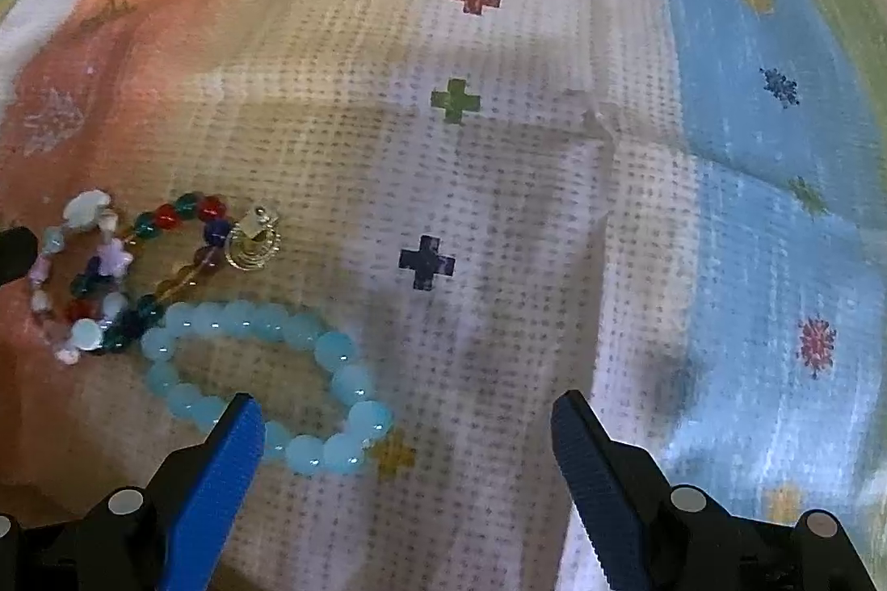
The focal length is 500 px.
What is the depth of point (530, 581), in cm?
11.9
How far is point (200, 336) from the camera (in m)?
0.148
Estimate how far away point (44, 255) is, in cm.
16.1
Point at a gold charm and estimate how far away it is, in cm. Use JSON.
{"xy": [253, 242], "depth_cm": 15.5}
